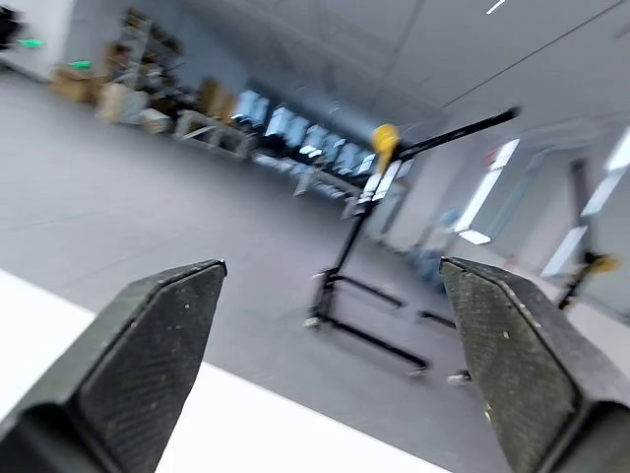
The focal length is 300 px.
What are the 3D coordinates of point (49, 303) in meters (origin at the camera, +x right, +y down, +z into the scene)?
(-0.334, 0.063, 0.359)

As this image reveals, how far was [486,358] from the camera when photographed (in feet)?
0.24

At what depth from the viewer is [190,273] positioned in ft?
0.26

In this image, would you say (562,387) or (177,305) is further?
(177,305)

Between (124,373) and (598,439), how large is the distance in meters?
0.08

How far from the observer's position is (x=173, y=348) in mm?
71

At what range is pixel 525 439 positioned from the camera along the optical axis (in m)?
0.06

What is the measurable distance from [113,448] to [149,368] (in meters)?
0.01

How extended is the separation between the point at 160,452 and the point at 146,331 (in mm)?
29

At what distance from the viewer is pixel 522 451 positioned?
60 millimetres

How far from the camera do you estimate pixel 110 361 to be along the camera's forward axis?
5.2 centimetres

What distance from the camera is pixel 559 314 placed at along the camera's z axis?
61mm

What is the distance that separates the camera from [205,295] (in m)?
0.09

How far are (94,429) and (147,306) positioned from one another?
2.2 cm

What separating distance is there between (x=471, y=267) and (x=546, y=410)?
1.47 inches

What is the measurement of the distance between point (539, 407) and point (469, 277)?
3.5cm

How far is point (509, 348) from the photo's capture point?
6.5 centimetres

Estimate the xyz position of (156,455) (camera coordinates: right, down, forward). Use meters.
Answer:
(-0.037, 0.044, 0.064)

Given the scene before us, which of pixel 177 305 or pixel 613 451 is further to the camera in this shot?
pixel 177 305

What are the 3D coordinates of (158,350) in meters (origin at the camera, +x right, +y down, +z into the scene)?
(-0.037, 0.022, 0.065)
